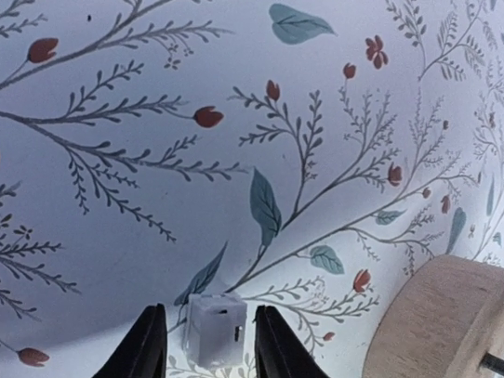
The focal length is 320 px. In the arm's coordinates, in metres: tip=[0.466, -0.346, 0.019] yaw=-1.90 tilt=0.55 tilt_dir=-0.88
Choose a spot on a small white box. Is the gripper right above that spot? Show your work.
Small white box: at (216, 317)
Spot straight below the gripper: (210, 318)
Error right in the picture: about 0.002 m
Error up in the picture: about 0.001 m
Picture right, in the arm's axes = (cos(yaw), sin(yaw)) = (cos(-1.90), sin(-1.90)) = (-0.323, -0.946)
Picture up, in the arm's axes = (-sin(yaw), cos(yaw)) = (0.946, -0.323)
Move = error right * picture right + error up * picture up = 0.002 * (-0.323, -0.946) + 0.001 * (0.946, -0.323) = (0.000, -0.002) m
New position = tip + move = (0.466, -0.346) + (0.000, -0.002) = (0.466, -0.348) m
Length of the move = sqrt(0.000^2 + (-0.002)^2) = 0.002 m
Lined up (within 0.02 m)? 0.002 < 0.02, so yes
